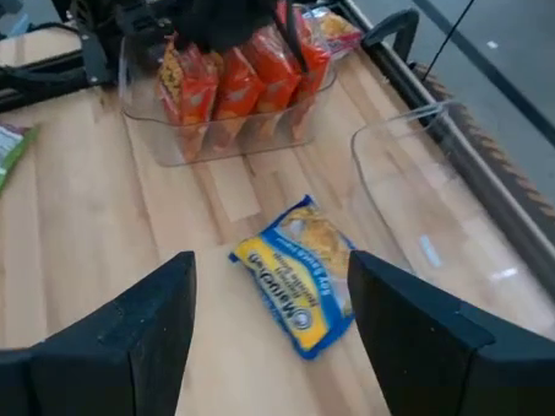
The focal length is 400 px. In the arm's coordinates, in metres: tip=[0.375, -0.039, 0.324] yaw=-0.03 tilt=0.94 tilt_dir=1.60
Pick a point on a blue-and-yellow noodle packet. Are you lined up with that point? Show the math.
Blue-and-yellow noodle packet: pixel (295, 255)
Spot straight below the gripper: (278, 403)
Offset right in the image ≈ 0.024 m
Offset up in the image ≈ 0.136 m
Image right, in the arm's axes = (cos(yaw), sin(yaw)) = (cos(-0.03), sin(-0.03)) = (1.000, -0.030)
Image up, in the arm's axes = (-sin(yaw), cos(yaw)) = (0.030, 1.000)
Move = offset right × image right + offset up × image up = 0.024 × (1.000, -0.030) + 0.136 × (0.030, 1.000) = (0.028, 0.135) m
Target = tip + move = (0.375, -0.039) + (0.028, 0.135) = (0.403, 0.096) m
Length of the move = √(0.028² + 0.135²) = 0.138 m
Lined up (within 0.02 m)? 0.138 ≥ 0.02, so no
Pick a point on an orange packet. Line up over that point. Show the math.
Orange packet: pixel (186, 85)
Spot straight below the gripper: (278, 403)
Offset right in the image ≈ -0.087 m
Offset up in the image ≈ 0.300 m
Image right, in the arm's axes = (cos(yaw), sin(yaw)) = (cos(-0.03), sin(-0.03)) = (1.000, -0.030)
Image up, in the arm's axes = (-sin(yaw), cos(yaw)) = (0.030, 1.000)
Move = offset right × image right + offset up × image up = -0.087 × (1.000, -0.030) + 0.300 × (0.030, 1.000) = (-0.078, 0.303) m
Target = tip + move = (0.375, -0.039) + (-0.078, 0.303) = (0.297, 0.264) m
Length of the move = √((-0.078)² + 0.303²) = 0.313 m
Lined up before moving (within 0.02 m)? 0.313 ≥ 0.02, so no
